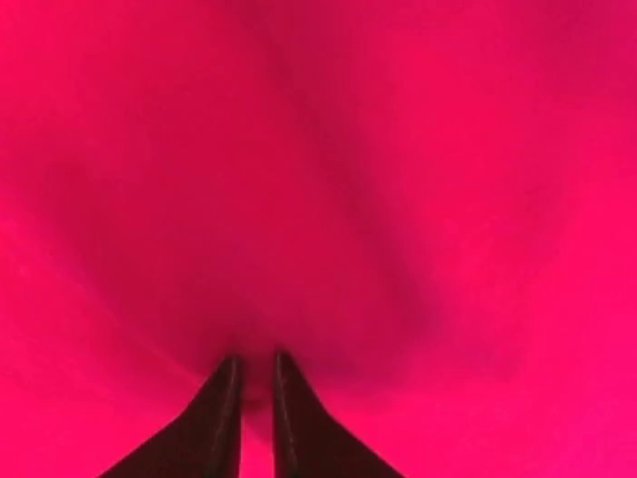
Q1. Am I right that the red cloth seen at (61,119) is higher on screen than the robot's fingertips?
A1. Yes.

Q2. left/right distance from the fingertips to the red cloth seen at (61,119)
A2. Left by 0.032 metres.

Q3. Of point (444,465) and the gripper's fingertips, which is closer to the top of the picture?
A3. The gripper's fingertips.

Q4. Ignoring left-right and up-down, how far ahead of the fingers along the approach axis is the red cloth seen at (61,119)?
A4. Approximately 0.014 metres.

